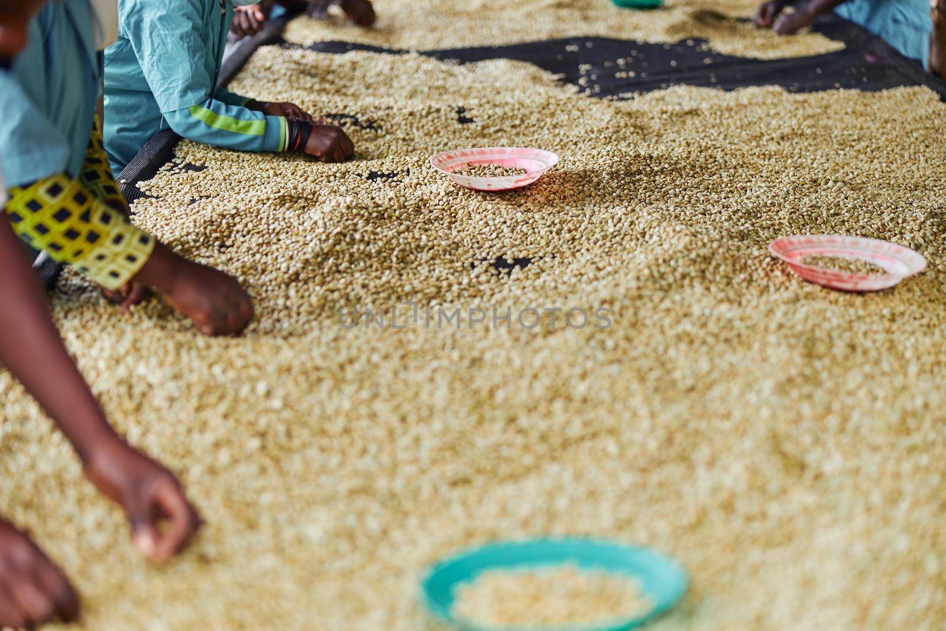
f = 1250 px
The pink plastic bowl at 849,250, length end to end? Roughly is fine. Spell it out.
Twenty-two centimetres.
